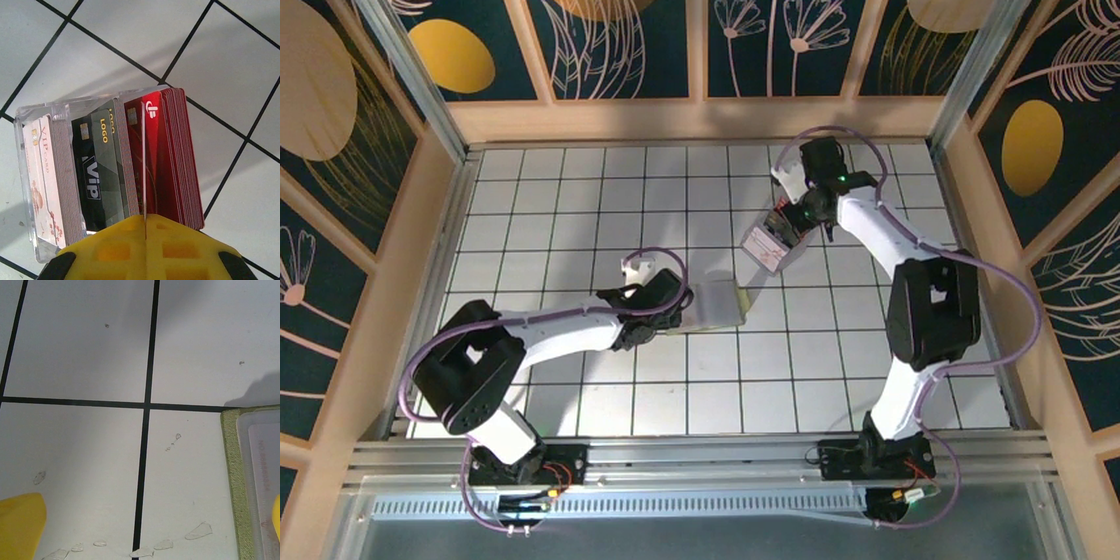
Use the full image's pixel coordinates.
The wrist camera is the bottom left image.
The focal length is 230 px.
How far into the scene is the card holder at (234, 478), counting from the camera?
12.8 centimetres

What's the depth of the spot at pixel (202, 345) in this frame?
14.9 centimetres

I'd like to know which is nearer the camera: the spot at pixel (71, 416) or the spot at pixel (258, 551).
the spot at pixel (258, 551)

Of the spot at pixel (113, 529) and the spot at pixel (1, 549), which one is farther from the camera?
the spot at pixel (113, 529)

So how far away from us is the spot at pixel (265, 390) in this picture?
13.7 centimetres

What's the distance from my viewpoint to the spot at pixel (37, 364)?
16.2 centimetres

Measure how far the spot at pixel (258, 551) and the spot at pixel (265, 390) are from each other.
9.2 centimetres

